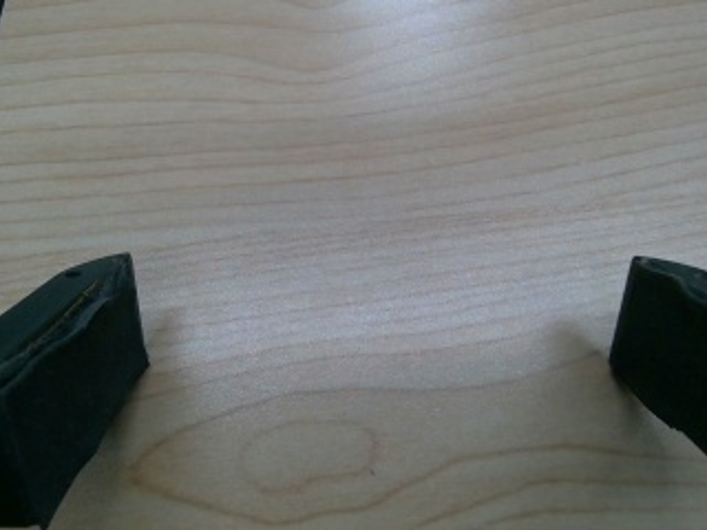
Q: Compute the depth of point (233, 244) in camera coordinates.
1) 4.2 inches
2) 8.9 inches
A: 1)
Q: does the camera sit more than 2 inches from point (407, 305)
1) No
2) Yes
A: 2)
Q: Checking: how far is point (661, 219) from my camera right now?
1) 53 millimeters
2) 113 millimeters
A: 2)
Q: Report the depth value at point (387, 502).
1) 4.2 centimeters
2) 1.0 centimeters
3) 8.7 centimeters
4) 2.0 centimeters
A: 3)
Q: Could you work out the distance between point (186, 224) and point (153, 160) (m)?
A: 0.021 meters
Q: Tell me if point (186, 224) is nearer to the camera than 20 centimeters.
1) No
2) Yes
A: 2)
